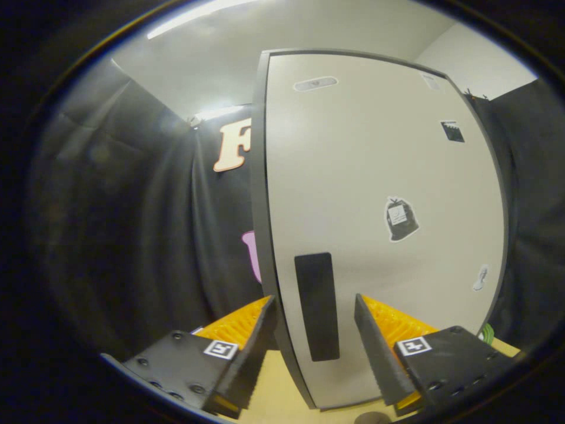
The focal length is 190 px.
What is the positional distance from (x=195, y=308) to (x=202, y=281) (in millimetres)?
154

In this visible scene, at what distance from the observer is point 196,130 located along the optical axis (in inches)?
38.74

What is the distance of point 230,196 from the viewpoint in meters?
0.80

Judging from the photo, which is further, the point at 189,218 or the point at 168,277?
the point at 189,218

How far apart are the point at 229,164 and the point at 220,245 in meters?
0.41

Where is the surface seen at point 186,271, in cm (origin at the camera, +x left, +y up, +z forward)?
(43.4, -28.4, 73.7)

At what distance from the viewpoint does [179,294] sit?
0.66 meters

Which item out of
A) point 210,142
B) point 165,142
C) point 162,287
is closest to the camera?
point 162,287

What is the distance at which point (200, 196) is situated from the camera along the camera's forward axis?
33.76 inches

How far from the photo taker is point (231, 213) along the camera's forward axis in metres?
0.79

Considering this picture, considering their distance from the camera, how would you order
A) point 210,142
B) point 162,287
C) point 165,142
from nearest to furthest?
1. point 162,287
2. point 165,142
3. point 210,142

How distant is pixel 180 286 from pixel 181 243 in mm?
214

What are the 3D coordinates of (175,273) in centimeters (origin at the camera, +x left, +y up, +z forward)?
(47.0, -28.4, 69.1)

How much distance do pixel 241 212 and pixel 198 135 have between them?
65.6 centimetres

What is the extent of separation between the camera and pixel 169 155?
2.597ft

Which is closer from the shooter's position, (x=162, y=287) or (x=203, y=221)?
(x=162, y=287)

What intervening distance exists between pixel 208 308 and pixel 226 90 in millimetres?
1484

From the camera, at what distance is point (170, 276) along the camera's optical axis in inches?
26.32

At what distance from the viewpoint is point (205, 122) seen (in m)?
1.01

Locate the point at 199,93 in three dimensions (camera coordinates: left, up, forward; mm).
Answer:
(631, 929, 1004)

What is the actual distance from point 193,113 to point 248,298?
1.23 meters

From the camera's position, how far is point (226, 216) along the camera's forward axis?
2.594ft

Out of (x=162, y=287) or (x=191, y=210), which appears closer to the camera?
(x=162, y=287)
